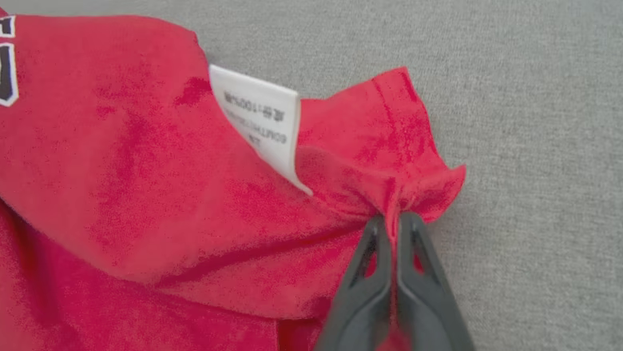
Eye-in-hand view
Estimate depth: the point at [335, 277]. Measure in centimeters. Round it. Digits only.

13

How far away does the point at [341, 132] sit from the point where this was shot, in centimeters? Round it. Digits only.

16

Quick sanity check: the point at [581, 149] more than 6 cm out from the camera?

Yep.

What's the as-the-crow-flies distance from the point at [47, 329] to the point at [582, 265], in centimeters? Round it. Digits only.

19

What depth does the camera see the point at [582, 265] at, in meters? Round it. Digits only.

0.12

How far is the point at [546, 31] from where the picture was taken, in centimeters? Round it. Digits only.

20

